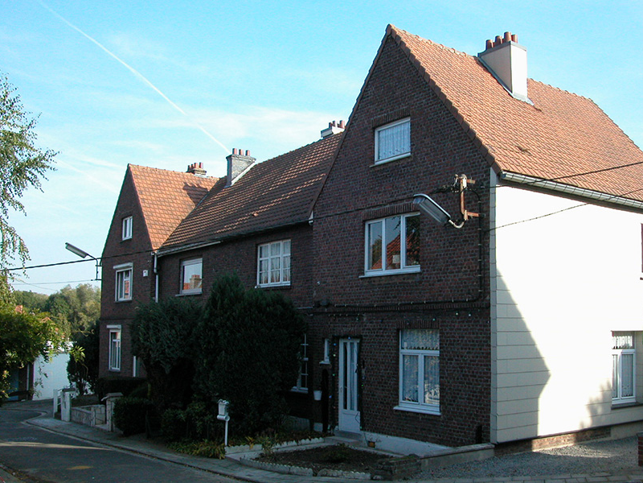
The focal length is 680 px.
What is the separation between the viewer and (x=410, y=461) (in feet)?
36.6

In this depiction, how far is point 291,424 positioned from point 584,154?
998 cm

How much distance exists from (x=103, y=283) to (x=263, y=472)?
62.2 ft

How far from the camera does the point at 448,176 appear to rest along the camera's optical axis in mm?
13737

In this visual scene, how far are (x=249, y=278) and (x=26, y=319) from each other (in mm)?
9347

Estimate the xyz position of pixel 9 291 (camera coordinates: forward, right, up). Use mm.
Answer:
(20217, -9117, -1468)

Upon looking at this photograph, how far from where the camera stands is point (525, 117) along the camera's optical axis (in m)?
16.1

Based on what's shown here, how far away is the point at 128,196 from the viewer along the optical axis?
28603mm

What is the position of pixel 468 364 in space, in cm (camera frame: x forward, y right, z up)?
(1290, 281, -235)

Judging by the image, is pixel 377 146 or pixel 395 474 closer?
pixel 395 474

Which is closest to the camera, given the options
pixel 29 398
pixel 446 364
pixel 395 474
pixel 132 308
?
pixel 395 474

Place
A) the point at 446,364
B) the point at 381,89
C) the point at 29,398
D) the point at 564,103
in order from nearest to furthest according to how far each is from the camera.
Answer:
the point at 446,364
the point at 381,89
the point at 564,103
the point at 29,398

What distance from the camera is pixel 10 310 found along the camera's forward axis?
1188cm

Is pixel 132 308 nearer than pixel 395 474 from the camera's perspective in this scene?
No

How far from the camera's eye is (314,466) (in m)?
12.9

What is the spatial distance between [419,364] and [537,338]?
2493mm

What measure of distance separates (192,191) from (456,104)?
17.6 meters

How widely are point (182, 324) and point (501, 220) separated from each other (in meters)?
8.55

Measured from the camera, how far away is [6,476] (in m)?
13.6

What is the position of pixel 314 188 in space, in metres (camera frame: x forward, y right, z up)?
(19.59, -0.19, 1.52)

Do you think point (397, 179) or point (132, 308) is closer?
point (397, 179)

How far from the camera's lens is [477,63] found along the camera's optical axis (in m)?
17.4

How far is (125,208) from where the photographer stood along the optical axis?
93.9 feet
